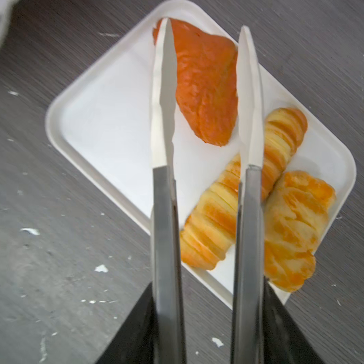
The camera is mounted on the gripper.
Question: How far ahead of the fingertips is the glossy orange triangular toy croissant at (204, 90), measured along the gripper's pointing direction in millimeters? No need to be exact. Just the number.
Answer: 173

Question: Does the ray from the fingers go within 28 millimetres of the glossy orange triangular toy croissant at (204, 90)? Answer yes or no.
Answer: no

